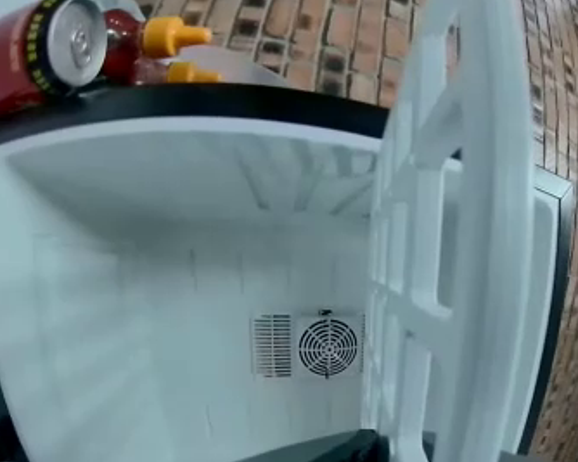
the point at (281, 314) depth - 12.7 in.
depth of the point at (165, 436) - 12.3 in.
the point at (378, 73) range from camera - 19.6 in.
